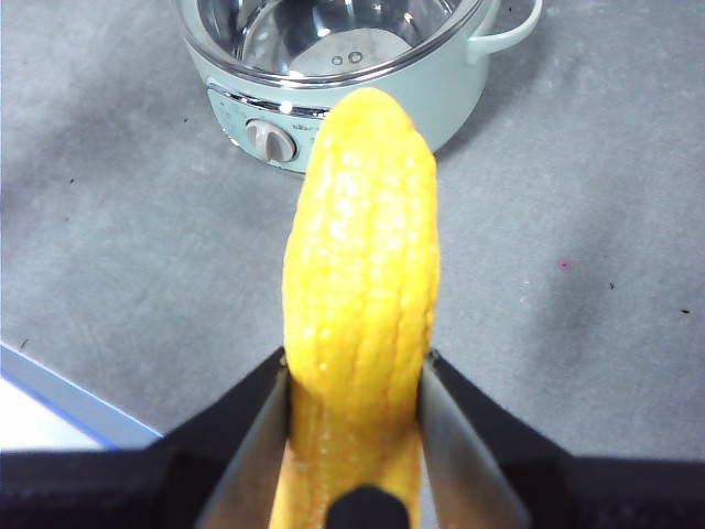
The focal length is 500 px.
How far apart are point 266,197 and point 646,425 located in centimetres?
34.4

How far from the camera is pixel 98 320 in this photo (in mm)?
417

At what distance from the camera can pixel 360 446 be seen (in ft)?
0.368

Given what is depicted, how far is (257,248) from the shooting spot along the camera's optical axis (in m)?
0.428

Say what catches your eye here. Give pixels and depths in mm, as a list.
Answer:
- counter [574, 276]: 386 mm
- corn [361, 298]: 104 mm

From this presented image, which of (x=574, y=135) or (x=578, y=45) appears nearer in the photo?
(x=574, y=135)

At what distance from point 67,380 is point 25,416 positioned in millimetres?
43

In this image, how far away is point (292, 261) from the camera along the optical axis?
0.108 metres

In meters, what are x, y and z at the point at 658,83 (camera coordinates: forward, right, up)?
(0.441, 0.263, 0.159)

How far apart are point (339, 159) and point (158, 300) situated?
357 mm

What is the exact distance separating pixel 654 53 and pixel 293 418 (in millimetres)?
495

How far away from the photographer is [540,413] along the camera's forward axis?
1.157 ft

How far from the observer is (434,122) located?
0.378 metres

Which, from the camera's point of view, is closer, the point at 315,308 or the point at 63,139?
the point at 315,308

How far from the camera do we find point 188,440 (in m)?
0.082

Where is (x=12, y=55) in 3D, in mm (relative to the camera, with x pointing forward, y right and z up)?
(545, -384, 228)

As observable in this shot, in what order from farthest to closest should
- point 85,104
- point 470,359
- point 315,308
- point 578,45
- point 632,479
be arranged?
point 85,104
point 578,45
point 470,359
point 315,308
point 632,479

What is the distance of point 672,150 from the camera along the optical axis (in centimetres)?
41.6
